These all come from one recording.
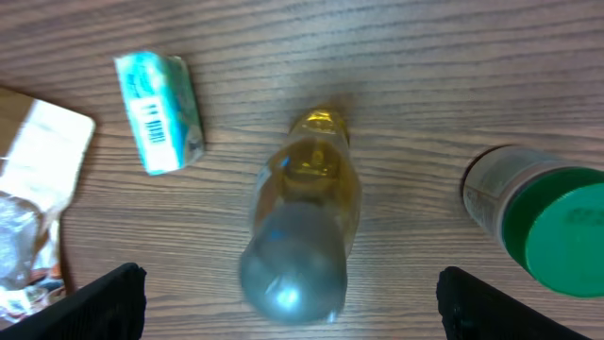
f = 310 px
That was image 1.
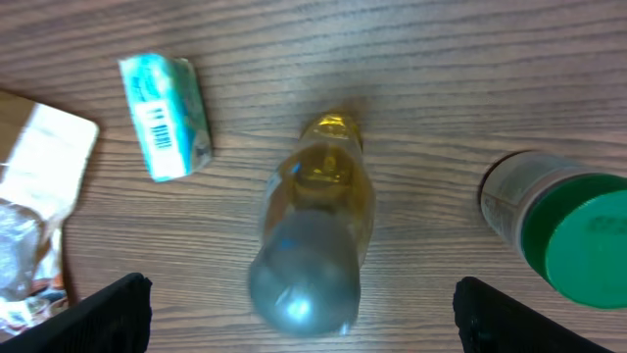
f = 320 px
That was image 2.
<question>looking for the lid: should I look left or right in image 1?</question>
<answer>right</answer>
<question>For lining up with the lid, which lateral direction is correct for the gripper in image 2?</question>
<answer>right</answer>
